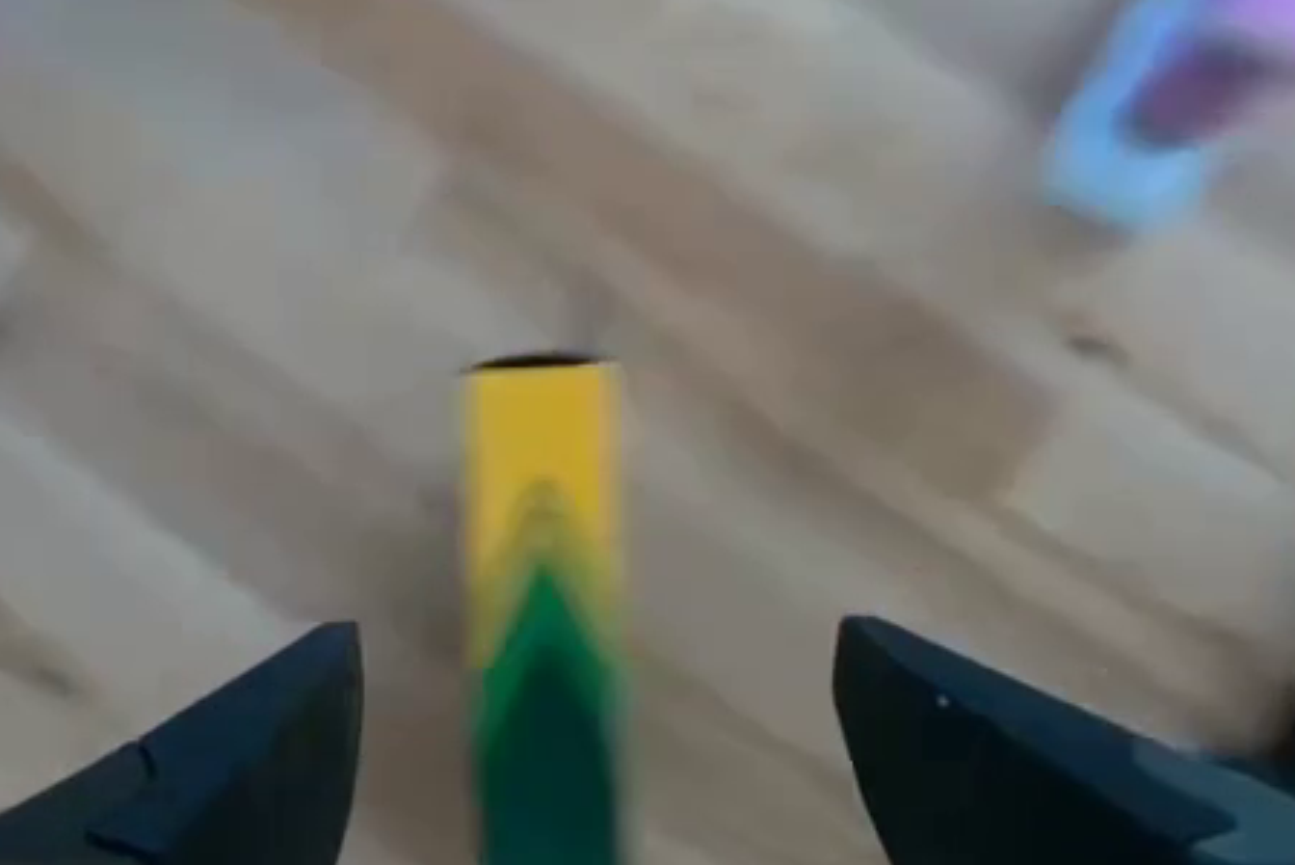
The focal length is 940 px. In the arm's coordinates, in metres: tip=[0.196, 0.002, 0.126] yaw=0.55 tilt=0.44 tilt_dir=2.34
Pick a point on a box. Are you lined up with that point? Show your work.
Box: pixel (541, 626)
Going straight down, the gripper lands at: (613, 620)
Error right in the image ≈ -0.014 m
Error up in the image ≈ -0.001 m
Image right, in the arm's axes = (cos(yaw), sin(yaw)) = (cos(0.55), sin(0.55)) = (0.853, 0.523)
Image up, in the arm's axes = (-sin(yaw), cos(yaw)) = (-0.523, 0.853)
Move = error right · image right + error up · image up = -0.014 · (0.853, 0.523) + (-0.001) · (-0.523, 0.853) = (-0.011, -0.008) m
New position = tip + move = (0.196, 0.002) + (-0.011, -0.008) = (0.185, -0.006) m
Length of the move = √((-0.011)² + (-0.008)²) = 0.014 m
Lined up (within 0.02 m)? 0.014 < 0.02, so yes
